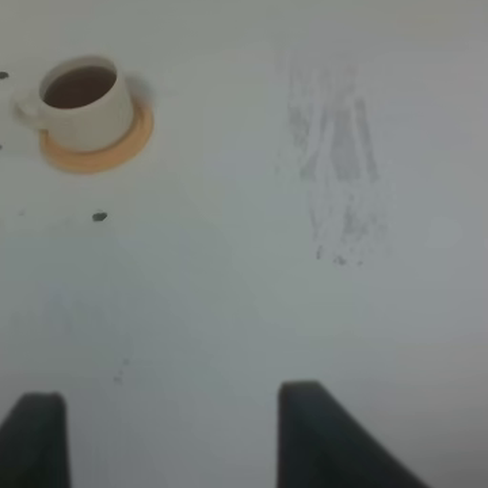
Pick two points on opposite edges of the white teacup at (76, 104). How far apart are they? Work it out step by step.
Physical span ≈ 6.0 cm
Edges: (51, 71), (109, 146)
Span in the image = √((109 - 51)² + (146 - 71)²) = 95 px
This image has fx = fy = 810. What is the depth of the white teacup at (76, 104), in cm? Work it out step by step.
Depth = focal length · physical span / span in the image = 810 · 6.0 / 95 = 51.2 cm
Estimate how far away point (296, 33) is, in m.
0.55
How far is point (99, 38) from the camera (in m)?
0.59
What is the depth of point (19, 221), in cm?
49.0
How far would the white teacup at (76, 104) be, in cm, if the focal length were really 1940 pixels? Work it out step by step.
Depth = focal length · physical span / span in the image = 1940 · 6.0 / 95 = 122.5 cm
